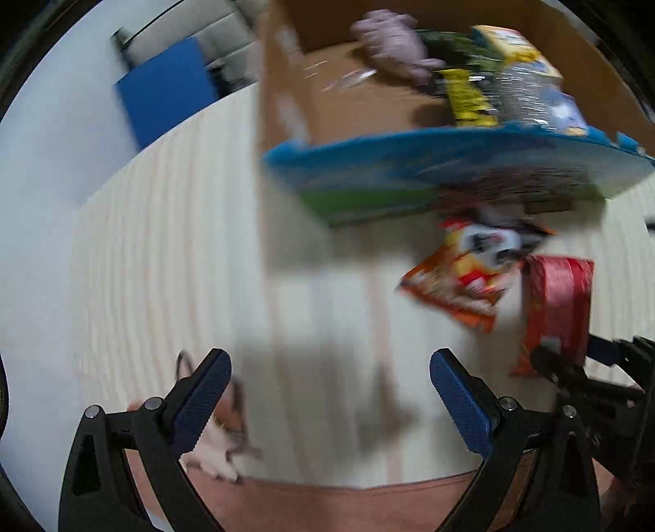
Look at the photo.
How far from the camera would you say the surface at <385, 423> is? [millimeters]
Its depth is about 171 mm.

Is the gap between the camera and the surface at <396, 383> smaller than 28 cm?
Yes.

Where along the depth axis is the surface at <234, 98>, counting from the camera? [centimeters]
It's about 24.1 cm away.

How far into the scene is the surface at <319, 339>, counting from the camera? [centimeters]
That's 18.9 cm.

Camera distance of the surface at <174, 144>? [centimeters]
About 25.6 cm from the camera.

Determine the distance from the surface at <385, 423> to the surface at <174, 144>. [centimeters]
Straight line: 39.8 cm.

